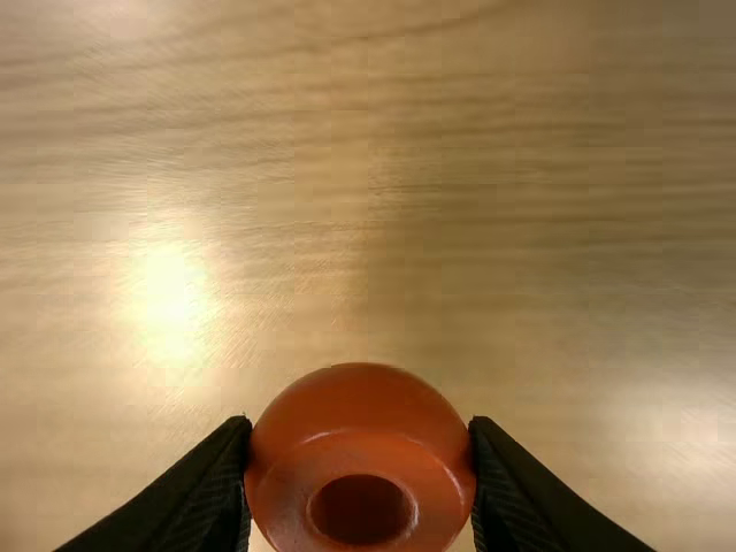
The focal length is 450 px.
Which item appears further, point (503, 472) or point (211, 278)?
point (211, 278)

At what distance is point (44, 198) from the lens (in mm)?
135

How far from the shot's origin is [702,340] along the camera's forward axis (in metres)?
0.14

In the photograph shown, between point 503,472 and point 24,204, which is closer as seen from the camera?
point 503,472

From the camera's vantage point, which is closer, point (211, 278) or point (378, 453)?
point (378, 453)

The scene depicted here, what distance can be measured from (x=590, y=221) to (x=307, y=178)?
86 mm

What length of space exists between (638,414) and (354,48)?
0.15m

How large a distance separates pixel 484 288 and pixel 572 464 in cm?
7.7

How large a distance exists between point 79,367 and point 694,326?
20.6cm

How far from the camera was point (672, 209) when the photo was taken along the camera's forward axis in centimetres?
13.3

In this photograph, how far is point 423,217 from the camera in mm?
135

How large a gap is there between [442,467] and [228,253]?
9.3 centimetres

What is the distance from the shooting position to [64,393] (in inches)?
6.12

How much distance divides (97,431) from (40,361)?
0.03 meters

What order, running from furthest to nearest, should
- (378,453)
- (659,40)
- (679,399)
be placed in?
(679,399) → (659,40) → (378,453)

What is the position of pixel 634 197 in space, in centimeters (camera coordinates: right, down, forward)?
(8.1, -2.4, 13.2)

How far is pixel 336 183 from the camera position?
0.13 metres

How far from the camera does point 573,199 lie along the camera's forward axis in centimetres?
13.2

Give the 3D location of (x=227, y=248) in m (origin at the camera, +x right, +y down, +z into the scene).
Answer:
(-0.041, -0.009, 0.139)

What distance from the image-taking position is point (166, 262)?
140 millimetres

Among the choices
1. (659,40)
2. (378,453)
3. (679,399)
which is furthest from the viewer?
(679,399)

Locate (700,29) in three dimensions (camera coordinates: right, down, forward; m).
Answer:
(0.091, -0.066, 0.118)

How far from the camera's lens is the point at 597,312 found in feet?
0.47
